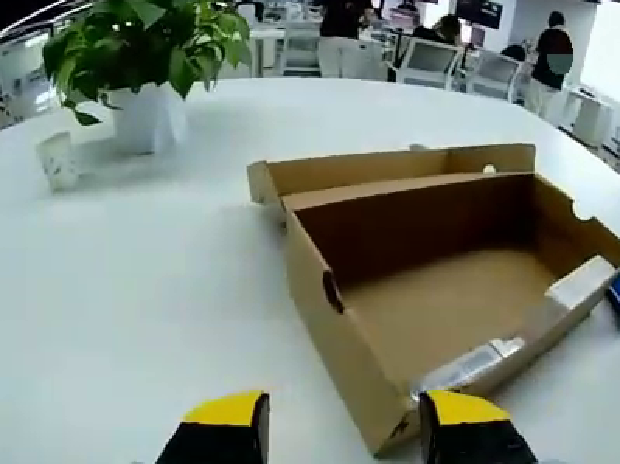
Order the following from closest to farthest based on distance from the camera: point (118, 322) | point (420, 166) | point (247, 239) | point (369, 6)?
point (118, 322) → point (247, 239) → point (420, 166) → point (369, 6)

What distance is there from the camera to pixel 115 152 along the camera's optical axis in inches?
21.24

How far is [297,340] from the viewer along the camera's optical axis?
0.25 meters

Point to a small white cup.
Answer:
[56, 160]

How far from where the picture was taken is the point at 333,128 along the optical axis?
0.61 metres

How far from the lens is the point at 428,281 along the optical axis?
295mm

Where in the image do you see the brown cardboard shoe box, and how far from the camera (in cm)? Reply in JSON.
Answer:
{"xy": [351, 331], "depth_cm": 16.1}

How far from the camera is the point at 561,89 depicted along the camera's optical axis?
281.0cm

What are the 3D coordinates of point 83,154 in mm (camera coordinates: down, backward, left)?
(-166, -552, 477)

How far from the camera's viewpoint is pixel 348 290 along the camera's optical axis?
11.23 inches

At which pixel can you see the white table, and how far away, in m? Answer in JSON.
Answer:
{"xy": [72, 331], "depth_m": 0.238}

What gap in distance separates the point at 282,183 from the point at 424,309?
8.21 inches

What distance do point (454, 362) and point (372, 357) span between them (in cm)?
9.2

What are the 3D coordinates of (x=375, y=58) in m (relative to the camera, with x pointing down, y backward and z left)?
(-1.642, -2.733, -0.567)

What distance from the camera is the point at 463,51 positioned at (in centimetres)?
226.2

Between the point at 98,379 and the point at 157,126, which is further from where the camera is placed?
the point at 157,126

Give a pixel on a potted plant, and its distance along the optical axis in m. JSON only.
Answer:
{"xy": [142, 45], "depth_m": 0.367}

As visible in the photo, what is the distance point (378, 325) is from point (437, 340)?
0.05 m

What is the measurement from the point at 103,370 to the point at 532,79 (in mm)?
3963

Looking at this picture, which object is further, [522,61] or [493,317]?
[522,61]

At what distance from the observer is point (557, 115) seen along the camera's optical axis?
305.6 centimetres
